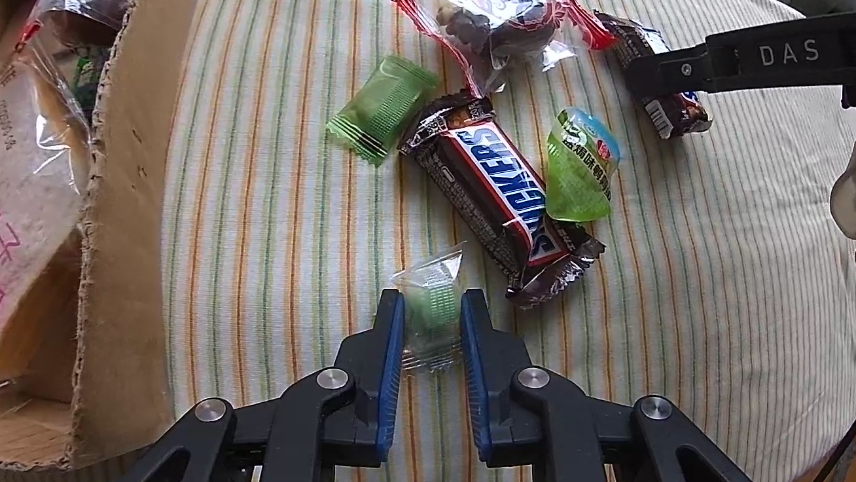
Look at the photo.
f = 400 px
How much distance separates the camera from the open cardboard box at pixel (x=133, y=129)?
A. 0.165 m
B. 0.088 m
B. 0.088 m
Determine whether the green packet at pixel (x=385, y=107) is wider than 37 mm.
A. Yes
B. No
B. No
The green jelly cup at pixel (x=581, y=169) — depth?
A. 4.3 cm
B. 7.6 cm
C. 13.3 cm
C. 13.3 cm
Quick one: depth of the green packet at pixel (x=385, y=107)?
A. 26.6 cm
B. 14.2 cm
B. 14.2 cm
